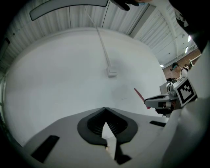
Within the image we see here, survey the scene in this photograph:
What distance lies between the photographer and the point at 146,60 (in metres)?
0.728

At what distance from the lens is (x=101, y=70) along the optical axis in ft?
1.420

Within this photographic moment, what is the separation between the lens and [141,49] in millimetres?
818

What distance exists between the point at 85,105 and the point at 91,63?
36.4cm

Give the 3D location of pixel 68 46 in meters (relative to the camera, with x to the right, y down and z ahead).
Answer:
(-0.433, -0.454, 0.419)

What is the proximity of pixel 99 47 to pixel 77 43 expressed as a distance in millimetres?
284

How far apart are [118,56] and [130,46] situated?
0.499 metres

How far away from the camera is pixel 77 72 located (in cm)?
37.7

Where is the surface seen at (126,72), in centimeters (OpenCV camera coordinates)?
(23.9, -12.5, 50.0)

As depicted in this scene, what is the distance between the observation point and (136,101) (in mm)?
442

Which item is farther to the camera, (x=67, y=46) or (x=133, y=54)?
(x=133, y=54)

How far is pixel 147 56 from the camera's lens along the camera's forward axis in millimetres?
799

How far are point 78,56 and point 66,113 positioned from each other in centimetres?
51.3

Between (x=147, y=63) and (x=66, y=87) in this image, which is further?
(x=147, y=63)

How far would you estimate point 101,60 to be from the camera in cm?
46.2

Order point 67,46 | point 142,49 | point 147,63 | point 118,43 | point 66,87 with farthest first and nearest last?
point 142,49
point 147,63
point 118,43
point 67,46
point 66,87

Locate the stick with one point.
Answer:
(139, 95)

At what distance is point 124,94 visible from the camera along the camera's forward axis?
0.427 m
